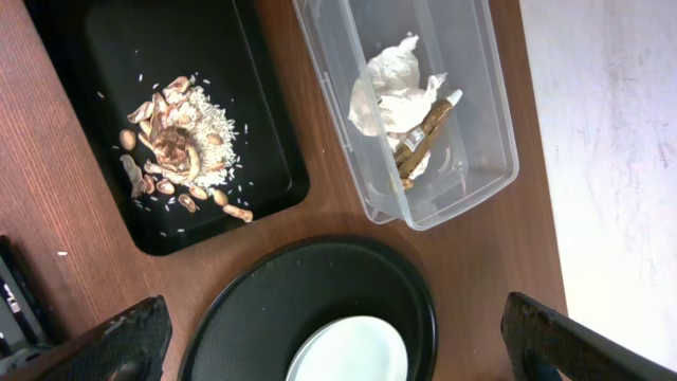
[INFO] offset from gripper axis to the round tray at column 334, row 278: left 0.7 cm and down 23.4 cm
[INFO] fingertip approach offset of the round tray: 28.9 cm
